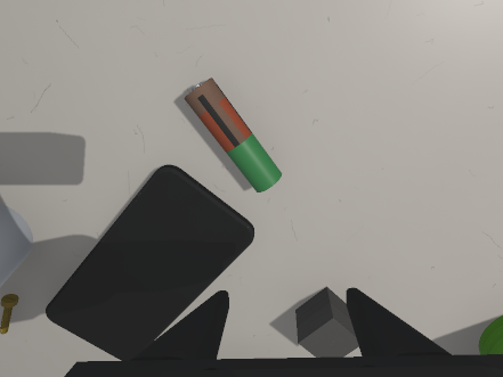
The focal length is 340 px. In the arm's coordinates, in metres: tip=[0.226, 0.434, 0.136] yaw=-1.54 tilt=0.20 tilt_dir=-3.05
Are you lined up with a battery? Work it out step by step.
Battery: at (233, 134)
Where the gripper would land: (282, 198)
Gap right in the picture ≈ -0.026 m
Gap up in the picture ≈ 0.046 m
Picture right, in the arm's axes = (cos(yaw), sin(yaw)) = (cos(-1.54), sin(-1.54)) = (0.031, -1.000)
Picture up, in the arm's axes = (-sin(yaw), cos(yaw)) = (1.000, 0.031)
Move = gap right × picture right + gap up × picture up = -0.026 × (0.031, -1.000) + 0.046 × (1.000, 0.031) = (0.045, 0.027) m
Target = tip + move = (0.226, 0.434) + (0.045, 0.027) = (0.271, 0.461) m
Distance to move = √(0.045² + 0.027²) = 0.052 m
Lined up (within 0.02 m)? 0.052 ≥ 0.02, so no
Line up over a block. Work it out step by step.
Block: at (325, 326)
Where the gripper would land: (282, 198)
Gap right in the picture ≈ 0.024 m
Gap up in the picture ≈ -0.075 m
Picture right, in the arm's axes = (cos(yaw), sin(yaw)) = (cos(-1.54), sin(-1.54)) = (0.031, -1.000)
Picture up, in the arm's axes = (-sin(yaw), cos(yaw)) = (1.000, 0.031)
Move = gap right × picture right + gap up × picture up = 0.024 × (0.031, -1.000) + (-0.075) × (1.000, 0.031) = (-0.074, -0.026) m
Target = tip + move = (0.226, 0.434) + (-0.074, -0.026) = (0.152, 0.408) m
Distance to move = √((-0.074)² + (-0.026)²) = 0.078 m
Lined up to begin with (within 0.02 m)? 0.078 ≥ 0.02, so no
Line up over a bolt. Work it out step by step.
Bolt: at (7, 311)
Where the gripper would land: (282, 198)
Gap right in the picture ≈ -0.193 m
Gap up in the picture ≈ -0.076 m
Picture right, in the arm's axes = (cos(yaw), sin(yaw)) = (cos(-1.54), sin(-1.54)) = (0.031, -1.000)
Picture up, in the arm's axes = (-sin(yaw), cos(yaw)) = (1.000, 0.031)
Move = gap right × picture right + gap up × picture up = -0.193 × (0.031, -1.000) + (-0.076) × (1.000, 0.031) = (-0.082, 0.191) m
Target = tip + move = (0.226, 0.434) + (-0.082, 0.191) = (0.144, 0.625) m
Distance to move = √((-0.082)² + 0.191²) = 0.208 m
Lined up to begin with (within 0.02 m)? 0.208 ≥ 0.02, so no
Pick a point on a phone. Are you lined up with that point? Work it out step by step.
Phone: at (151, 264)
Where the gripper would land: (282, 198)
Gap right in the picture ≈ -0.086 m
Gap up in the picture ≈ -0.039 m
Picture right, in the arm's axes = (cos(yaw), sin(yaw)) = (cos(-1.54), sin(-1.54)) = (0.031, -1.000)
Picture up, in the arm's axes = (-sin(yaw), cos(yaw)) = (1.000, 0.031)
Move = gap right × picture right + gap up × picture up = -0.086 × (0.031, -1.000) + (-0.039) × (1.000, 0.031) = (-0.042, 0.085) m
Target = tip + move = (0.226, 0.434) + (-0.042, 0.085) = (0.184, 0.519) m
Distance to move = √((-0.042)² + 0.085²) = 0.095 m
Lined up (within 0.02 m)? 0.095 ≥ 0.02, so no
